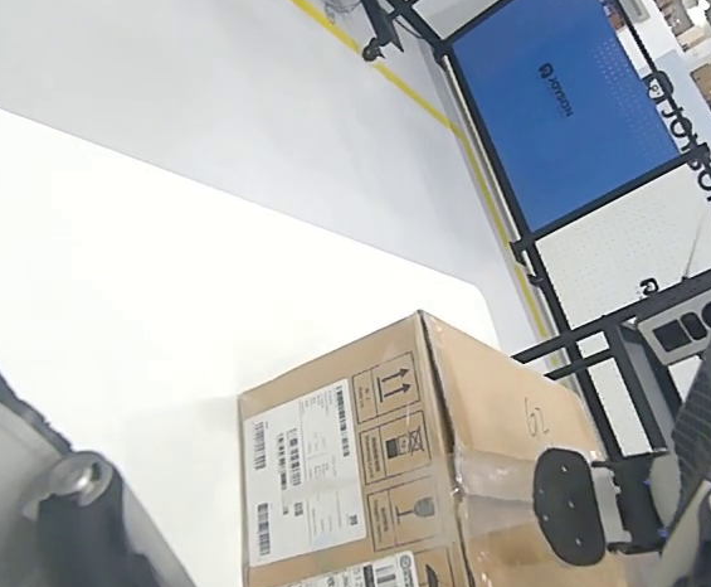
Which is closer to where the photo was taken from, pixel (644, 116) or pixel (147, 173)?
Pixel (147, 173).

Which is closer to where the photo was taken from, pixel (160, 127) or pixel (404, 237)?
Pixel (160, 127).

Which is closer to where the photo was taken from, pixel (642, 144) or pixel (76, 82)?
Pixel (76, 82).

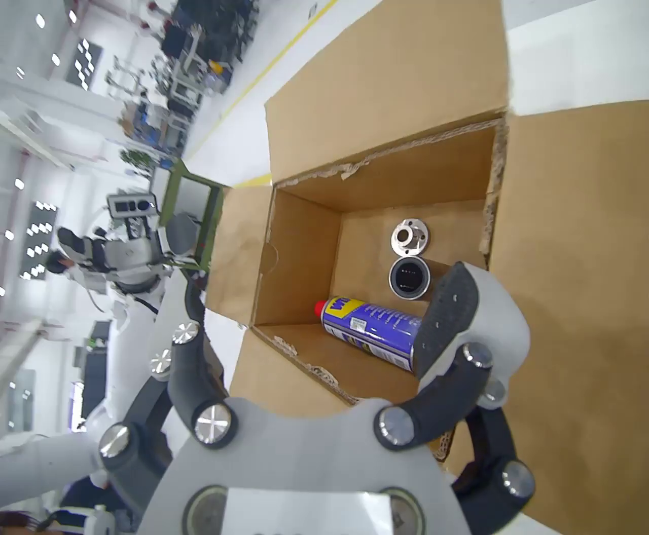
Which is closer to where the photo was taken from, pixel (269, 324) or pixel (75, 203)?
Pixel (269, 324).

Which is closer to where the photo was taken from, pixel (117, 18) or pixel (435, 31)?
Pixel (435, 31).

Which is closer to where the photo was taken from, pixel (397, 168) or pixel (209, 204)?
Pixel (397, 168).

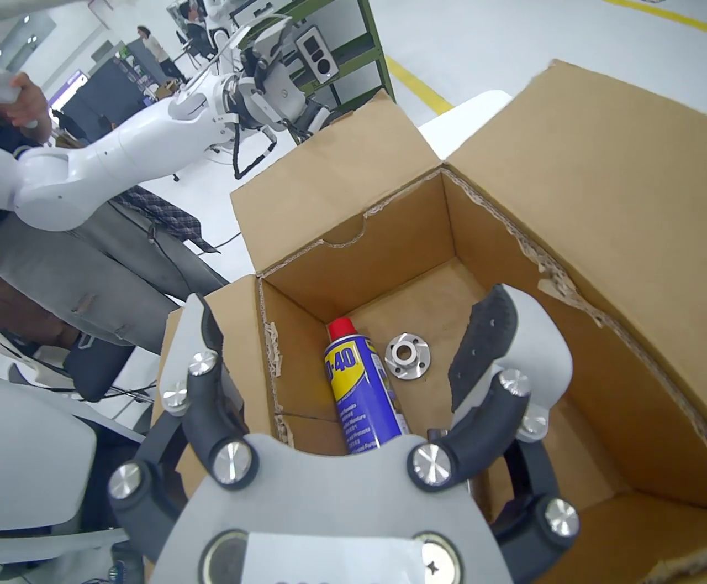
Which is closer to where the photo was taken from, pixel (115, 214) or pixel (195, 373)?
Pixel (195, 373).

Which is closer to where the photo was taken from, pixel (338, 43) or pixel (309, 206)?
Pixel (309, 206).

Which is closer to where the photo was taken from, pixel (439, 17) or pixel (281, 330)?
Pixel (281, 330).

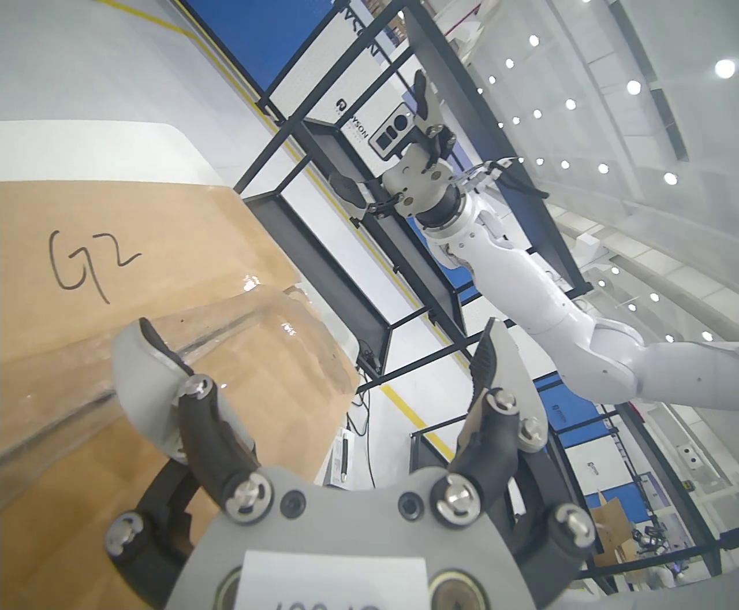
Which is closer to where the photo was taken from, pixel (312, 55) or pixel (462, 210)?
Pixel (462, 210).

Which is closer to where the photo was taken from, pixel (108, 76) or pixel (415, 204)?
Pixel (415, 204).

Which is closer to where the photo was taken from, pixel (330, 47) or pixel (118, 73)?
Pixel (118, 73).

